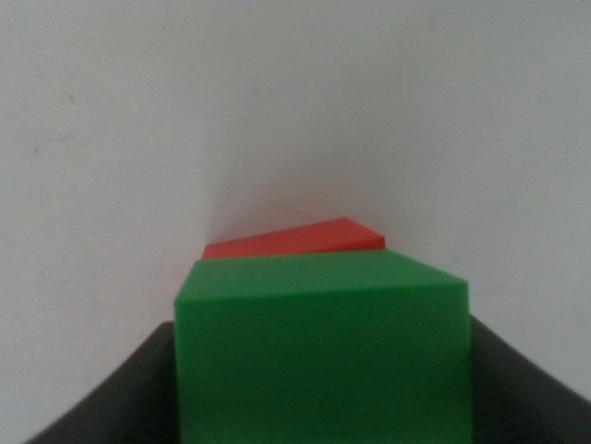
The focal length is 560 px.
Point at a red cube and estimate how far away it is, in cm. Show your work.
Location: (298, 238)
Edge pixels: (221, 242), (377, 232)
Apparent size = sqrt((377 - 221)^2 + (242 - 232)^2) = 156 px
Physical size ≈ 5.2 cm
Distance = focal length * physical size / apparent size = 560 * 5.2 / 156 = 18.7 cm
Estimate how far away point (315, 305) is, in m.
0.095
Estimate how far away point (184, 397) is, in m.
0.092
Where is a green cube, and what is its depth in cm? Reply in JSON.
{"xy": [323, 358], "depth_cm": 9.4}
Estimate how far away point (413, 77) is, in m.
0.191
